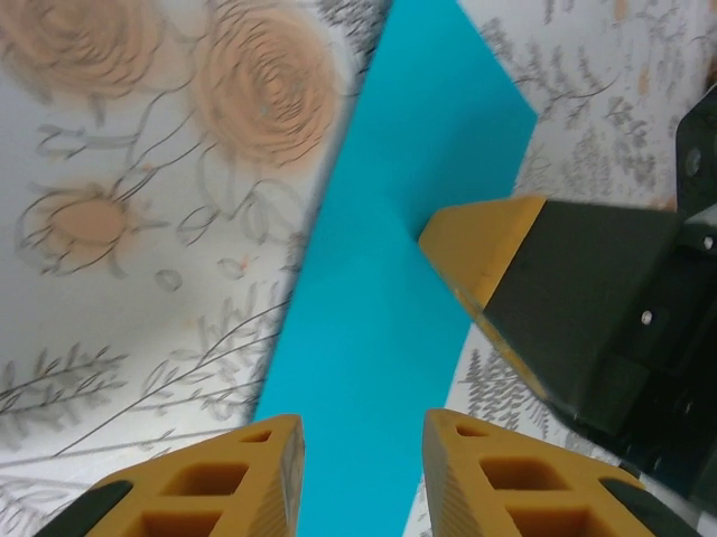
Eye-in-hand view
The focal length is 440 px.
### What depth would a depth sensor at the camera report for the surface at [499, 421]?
The surface at [499, 421] appears at a camera distance of 22.8 cm.

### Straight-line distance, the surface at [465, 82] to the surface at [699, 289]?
The segment joining the surface at [465, 82] and the surface at [699, 289] has a length of 9.7 cm.

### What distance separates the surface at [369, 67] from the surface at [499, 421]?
The straight-line distance between the surface at [369, 67] and the surface at [499, 421] is 18.4 cm.

